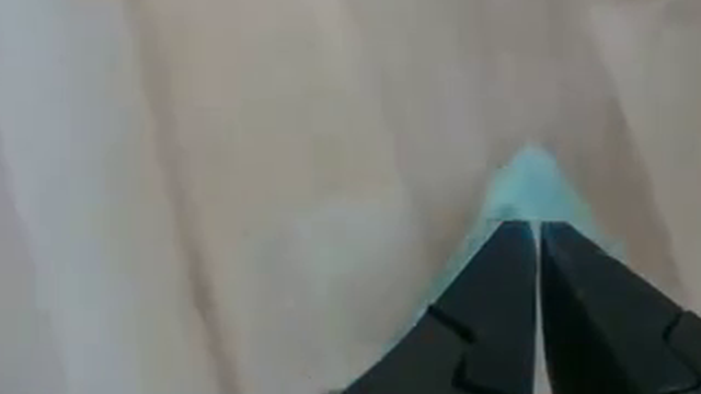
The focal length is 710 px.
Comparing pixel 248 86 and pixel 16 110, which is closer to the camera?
pixel 248 86

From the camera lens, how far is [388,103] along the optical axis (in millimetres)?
138

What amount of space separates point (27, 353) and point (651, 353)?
152 mm

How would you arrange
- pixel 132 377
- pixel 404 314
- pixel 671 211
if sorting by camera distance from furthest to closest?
1. pixel 132 377
2. pixel 404 314
3. pixel 671 211

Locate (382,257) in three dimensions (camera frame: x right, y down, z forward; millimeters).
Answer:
(7, 11, 141)

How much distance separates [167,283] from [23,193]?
0.042 metres

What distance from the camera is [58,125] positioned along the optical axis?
171 millimetres

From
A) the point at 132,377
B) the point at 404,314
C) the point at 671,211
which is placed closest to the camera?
the point at 671,211

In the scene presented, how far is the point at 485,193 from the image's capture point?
132 millimetres

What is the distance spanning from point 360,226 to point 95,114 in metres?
0.066

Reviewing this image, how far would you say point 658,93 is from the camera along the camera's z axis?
0.384ft

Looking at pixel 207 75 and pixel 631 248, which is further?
pixel 207 75

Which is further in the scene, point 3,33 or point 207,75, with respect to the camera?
point 3,33

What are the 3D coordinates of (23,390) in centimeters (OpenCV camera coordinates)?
(-7.2, 4.3, 18.0)

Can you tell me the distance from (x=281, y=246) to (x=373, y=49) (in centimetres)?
4.4

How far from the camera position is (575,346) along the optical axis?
0.085 metres

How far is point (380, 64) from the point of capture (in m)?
0.138

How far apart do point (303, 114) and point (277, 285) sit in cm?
3.5

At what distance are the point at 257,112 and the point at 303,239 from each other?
2.7 cm

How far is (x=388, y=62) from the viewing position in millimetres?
137

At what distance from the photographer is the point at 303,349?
15.0 centimetres

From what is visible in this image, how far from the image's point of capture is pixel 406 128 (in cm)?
13.7

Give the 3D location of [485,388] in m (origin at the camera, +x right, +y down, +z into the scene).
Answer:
(0.012, 0.016, 0.061)
